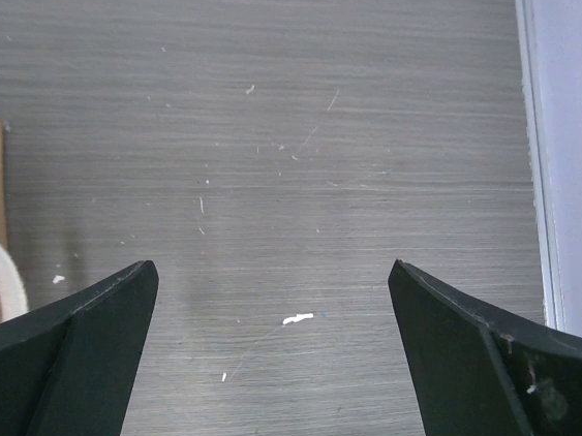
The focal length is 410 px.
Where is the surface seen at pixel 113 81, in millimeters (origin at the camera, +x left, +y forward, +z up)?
(185, 415, 143)

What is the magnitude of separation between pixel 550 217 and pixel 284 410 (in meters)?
0.367

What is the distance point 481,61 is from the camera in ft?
1.616

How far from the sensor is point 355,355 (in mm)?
413

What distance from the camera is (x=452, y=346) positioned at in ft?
0.323

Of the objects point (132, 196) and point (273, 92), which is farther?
point (273, 92)

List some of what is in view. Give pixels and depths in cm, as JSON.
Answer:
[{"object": "grey wood-grain table", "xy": [294, 124], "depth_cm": 44.1}]

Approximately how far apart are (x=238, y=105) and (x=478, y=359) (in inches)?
15.39

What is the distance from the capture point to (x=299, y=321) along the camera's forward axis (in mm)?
409

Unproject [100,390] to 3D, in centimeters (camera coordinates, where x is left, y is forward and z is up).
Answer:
(5.0, 10.3, -4.5)

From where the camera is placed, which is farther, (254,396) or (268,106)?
(268,106)

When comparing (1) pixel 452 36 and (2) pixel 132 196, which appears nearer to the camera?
(2) pixel 132 196

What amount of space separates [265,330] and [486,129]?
0.340 meters

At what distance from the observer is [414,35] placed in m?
0.483

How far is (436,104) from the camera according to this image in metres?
0.473

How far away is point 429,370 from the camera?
114 mm

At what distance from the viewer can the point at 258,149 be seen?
0.430 meters

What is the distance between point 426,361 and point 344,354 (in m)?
0.312
